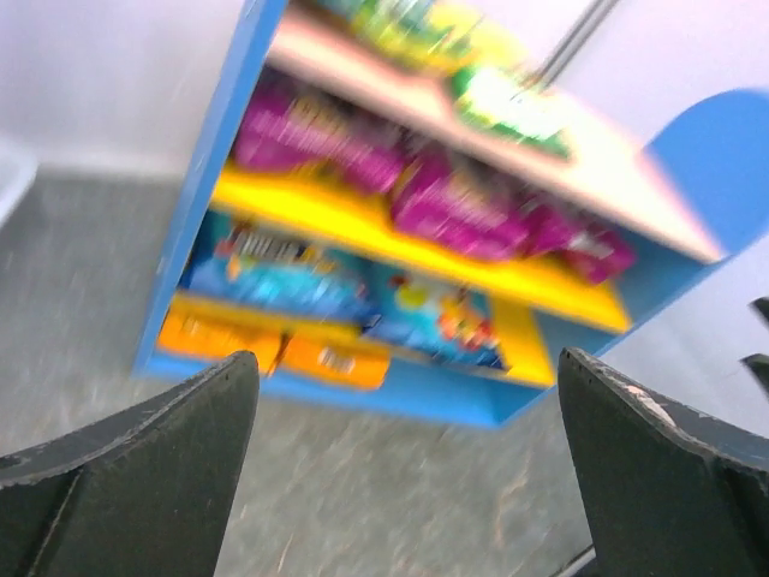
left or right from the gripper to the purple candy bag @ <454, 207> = right
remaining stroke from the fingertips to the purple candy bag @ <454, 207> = 27.7 centimetres
